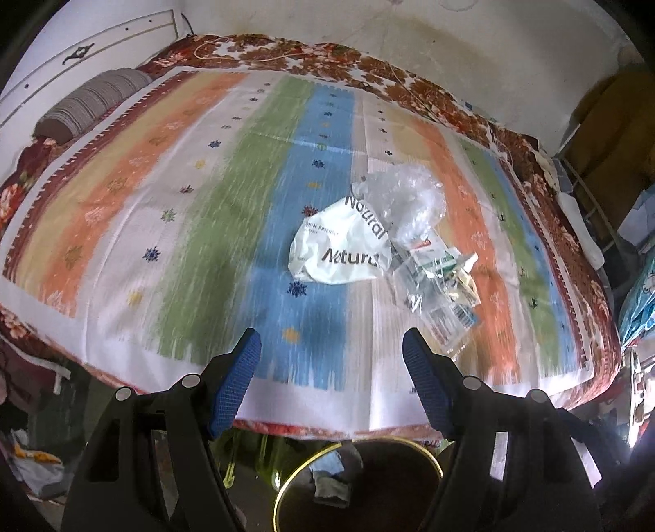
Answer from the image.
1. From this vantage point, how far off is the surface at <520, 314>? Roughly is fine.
15 inches or so.
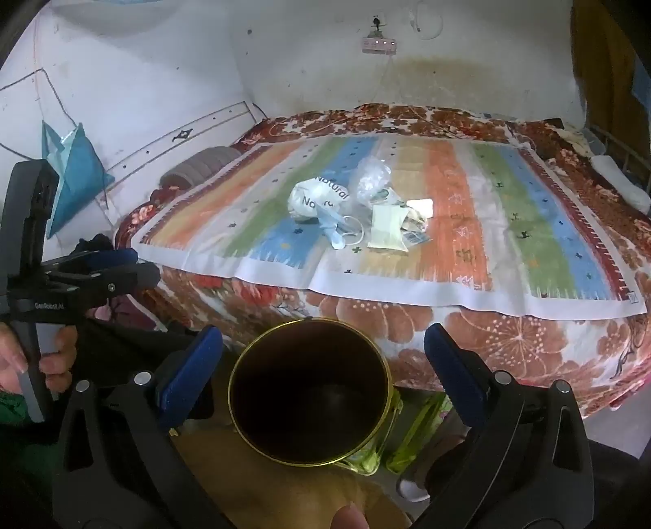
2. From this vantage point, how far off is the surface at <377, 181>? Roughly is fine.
19 inches or so.
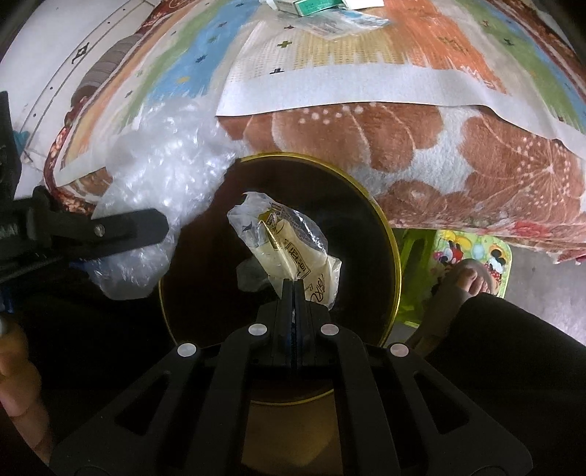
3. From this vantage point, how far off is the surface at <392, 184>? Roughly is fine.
8 inches or so.
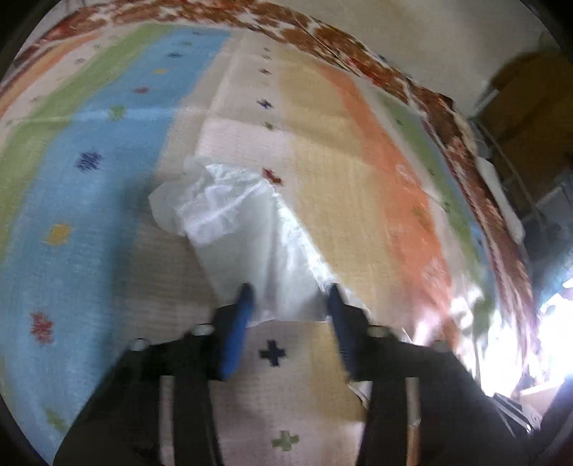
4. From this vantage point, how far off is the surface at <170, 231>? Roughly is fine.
5 inches or so.
